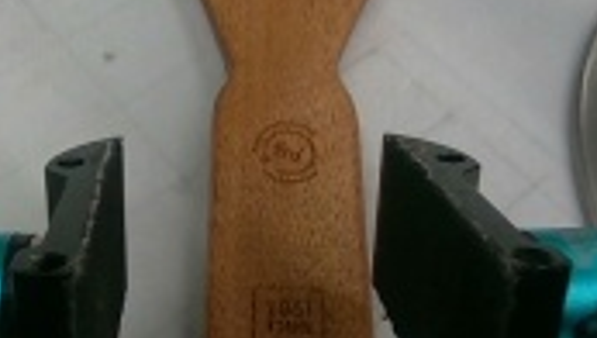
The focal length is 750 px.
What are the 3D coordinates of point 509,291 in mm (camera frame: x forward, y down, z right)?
(71, 11, 18)

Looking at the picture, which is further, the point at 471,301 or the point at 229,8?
the point at 229,8

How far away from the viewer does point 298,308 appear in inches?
4.39

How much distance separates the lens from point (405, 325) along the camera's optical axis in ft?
0.347

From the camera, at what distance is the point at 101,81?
139 mm

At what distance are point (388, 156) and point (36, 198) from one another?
6.3 centimetres

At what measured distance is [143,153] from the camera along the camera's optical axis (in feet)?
0.434

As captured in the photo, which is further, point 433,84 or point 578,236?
point 433,84

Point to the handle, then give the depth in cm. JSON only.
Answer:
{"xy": [281, 329], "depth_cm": 10.9}

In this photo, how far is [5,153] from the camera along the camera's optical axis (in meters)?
0.128

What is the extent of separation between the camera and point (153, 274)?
12.1 cm

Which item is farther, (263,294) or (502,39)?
(502,39)

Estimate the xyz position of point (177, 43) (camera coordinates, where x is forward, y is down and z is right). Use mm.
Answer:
(146, -25, -24)

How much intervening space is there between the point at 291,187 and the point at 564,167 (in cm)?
5.3

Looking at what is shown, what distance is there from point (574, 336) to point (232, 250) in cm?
5.3

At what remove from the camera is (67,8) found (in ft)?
0.482

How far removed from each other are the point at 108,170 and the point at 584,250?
0.174 feet

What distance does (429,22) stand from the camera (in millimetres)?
158
